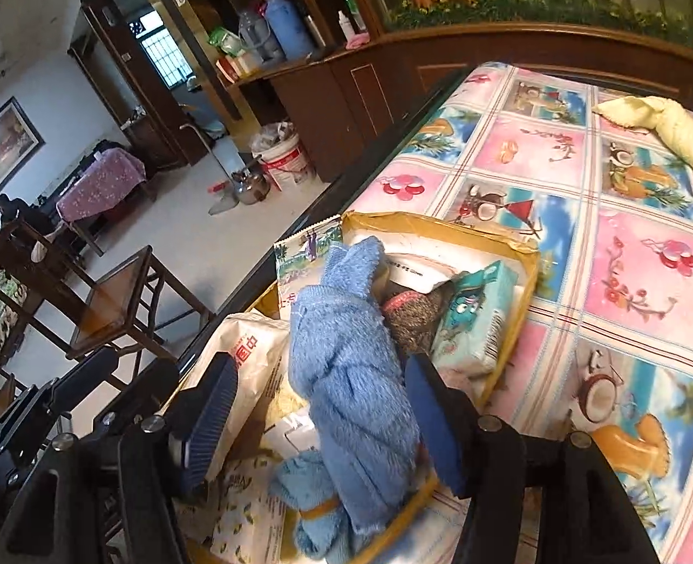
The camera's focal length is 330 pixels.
How much distance separates the camera from the surface at (218, 385)? Round it.
Answer: About 0.1 m.
How much distance separates the camera from the surface at (516, 242)? Round it.
Answer: About 0.2 m.
How much distance separates the camera from the surface at (186, 42)? Round it.
Answer: About 1.5 m.
How much distance separates the camera from the surface at (277, 194)? Round it.
Answer: About 2.0 m.
How much distance separates the camera from the surface at (264, 7)? Round it.
Answer: About 1.2 m.
